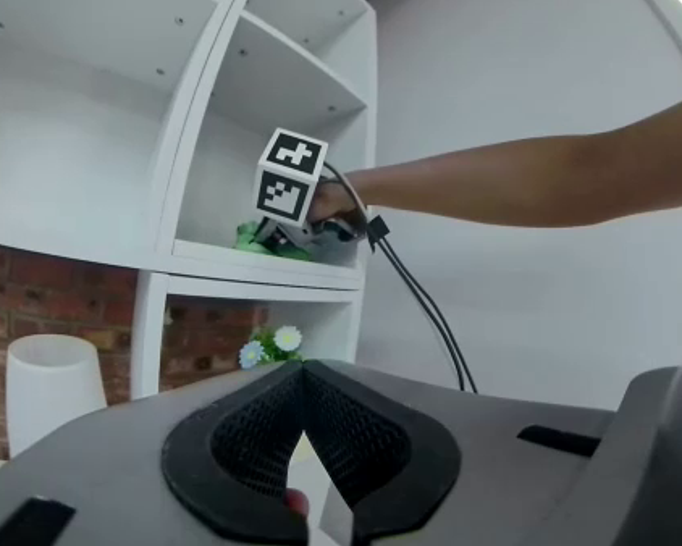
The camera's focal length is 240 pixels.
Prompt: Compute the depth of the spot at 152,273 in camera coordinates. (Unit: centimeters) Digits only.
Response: 17.2

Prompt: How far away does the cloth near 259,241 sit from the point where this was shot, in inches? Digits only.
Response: 13.6

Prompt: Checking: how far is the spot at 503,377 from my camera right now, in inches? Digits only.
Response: 20.5

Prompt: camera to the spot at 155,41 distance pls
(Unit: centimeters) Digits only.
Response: 19.1

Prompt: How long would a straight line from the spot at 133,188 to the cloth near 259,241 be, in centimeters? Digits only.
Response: 25.0

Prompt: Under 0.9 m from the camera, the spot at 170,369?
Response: yes

